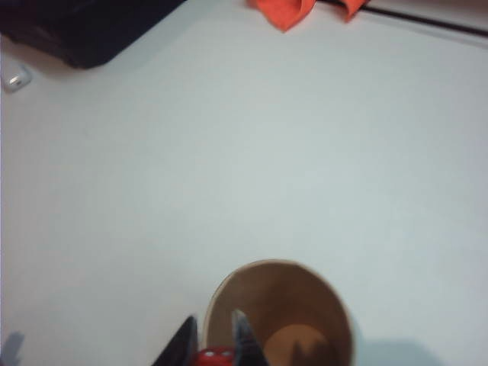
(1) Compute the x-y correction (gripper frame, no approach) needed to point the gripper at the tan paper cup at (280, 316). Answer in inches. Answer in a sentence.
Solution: To line the gripper up with the tan paper cup at (280, 316) in its own frame, it should move 1.2 inches to the right and 4.8 inches down.
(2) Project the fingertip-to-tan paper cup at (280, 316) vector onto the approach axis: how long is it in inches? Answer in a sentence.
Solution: The gripper's remaining advance to be level with the tan paper cup at (280, 316) is 3.7 inches.
